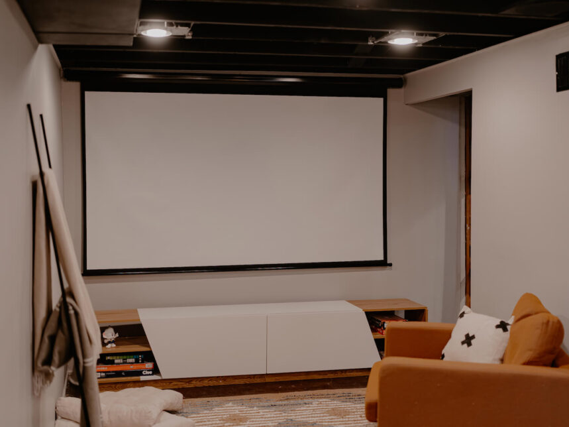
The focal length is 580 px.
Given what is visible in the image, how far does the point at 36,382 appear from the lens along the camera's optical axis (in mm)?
2451

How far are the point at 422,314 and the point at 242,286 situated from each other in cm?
145

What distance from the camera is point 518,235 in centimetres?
349

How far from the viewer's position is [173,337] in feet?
13.5

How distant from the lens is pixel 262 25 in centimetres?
320

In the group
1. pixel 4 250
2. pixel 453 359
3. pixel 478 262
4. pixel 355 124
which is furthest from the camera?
pixel 355 124

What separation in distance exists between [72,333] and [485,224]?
8.75ft

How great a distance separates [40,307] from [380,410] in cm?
157

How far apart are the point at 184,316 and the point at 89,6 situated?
2.53 m

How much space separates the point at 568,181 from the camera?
10.2 feet

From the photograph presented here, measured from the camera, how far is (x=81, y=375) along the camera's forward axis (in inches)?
91.7

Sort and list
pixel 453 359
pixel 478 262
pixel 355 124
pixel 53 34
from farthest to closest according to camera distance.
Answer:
pixel 355 124 → pixel 478 262 → pixel 453 359 → pixel 53 34

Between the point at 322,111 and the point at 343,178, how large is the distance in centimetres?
57

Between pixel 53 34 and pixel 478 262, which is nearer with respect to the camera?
pixel 53 34

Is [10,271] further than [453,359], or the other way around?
[453,359]

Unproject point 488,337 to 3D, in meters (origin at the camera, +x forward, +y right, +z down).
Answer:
(2.97, 1.06, 0.65)

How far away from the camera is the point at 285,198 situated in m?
4.69

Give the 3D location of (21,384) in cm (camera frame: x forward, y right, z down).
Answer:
(219, -98, 64)

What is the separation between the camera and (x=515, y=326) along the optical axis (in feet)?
9.48

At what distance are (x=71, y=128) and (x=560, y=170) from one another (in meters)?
3.40

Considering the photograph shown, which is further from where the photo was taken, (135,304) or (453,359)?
(135,304)

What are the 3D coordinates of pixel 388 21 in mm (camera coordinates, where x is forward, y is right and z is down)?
(3265, 593, -1092)

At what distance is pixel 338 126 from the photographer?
474 cm
